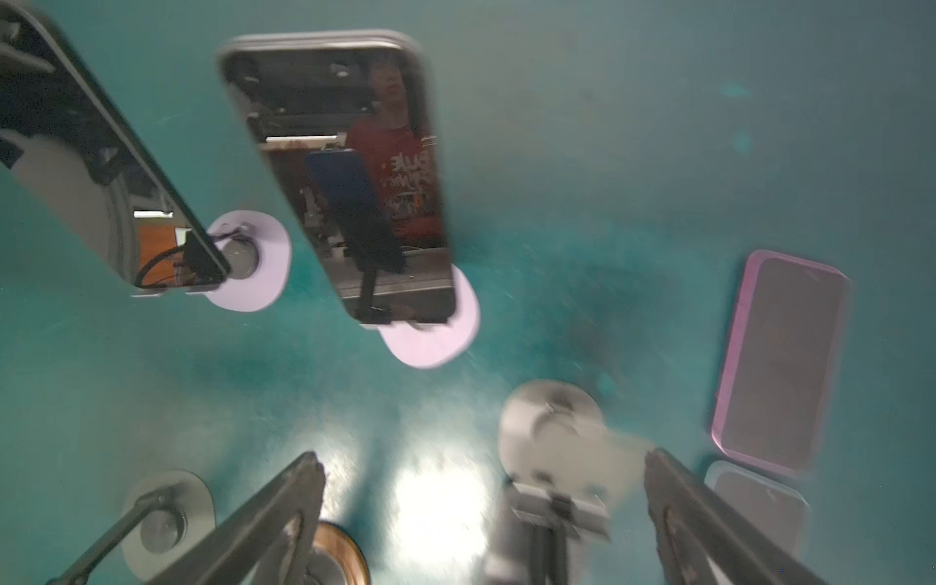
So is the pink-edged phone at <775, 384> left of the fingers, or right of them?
Right, no doubt.
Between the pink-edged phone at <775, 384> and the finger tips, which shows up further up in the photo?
The pink-edged phone at <775, 384> is further up in the photo.
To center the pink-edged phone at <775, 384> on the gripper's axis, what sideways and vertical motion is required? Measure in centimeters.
The gripper should go 23.7 centimeters right and 8.8 centimeters down.
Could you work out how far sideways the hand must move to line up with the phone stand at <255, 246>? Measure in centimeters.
My estimate is 19.2 centimeters left.
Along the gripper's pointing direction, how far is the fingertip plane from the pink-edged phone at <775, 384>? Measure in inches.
I'd say 5.4 inches.
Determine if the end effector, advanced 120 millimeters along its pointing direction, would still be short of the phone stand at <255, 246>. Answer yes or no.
Yes.
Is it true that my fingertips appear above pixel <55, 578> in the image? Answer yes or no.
Yes.
